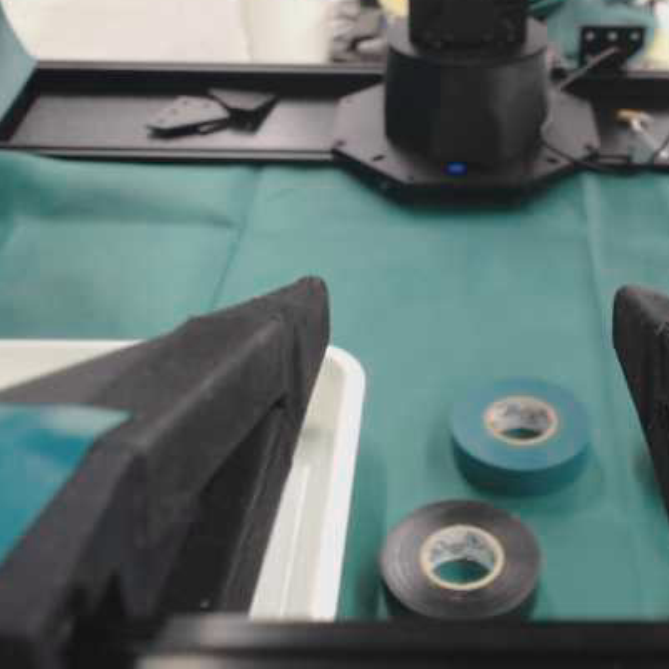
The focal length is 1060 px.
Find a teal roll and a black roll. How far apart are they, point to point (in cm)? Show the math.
Teal roll: pixel (564, 446), depth: about 53.8 cm
Black roll: pixel (416, 563), depth: about 47.2 cm
Difference across the image: about 8.4 cm
Depth difference = 53.8 - 47.2 = 6.6 cm
Distance = sqrt(difference across the image^2 + depth difference^2) = sqrt(8.4^2 + 6.6^2) = 10.7 cm
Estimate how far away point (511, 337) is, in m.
0.64
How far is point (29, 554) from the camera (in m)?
0.09
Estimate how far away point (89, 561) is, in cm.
8.9
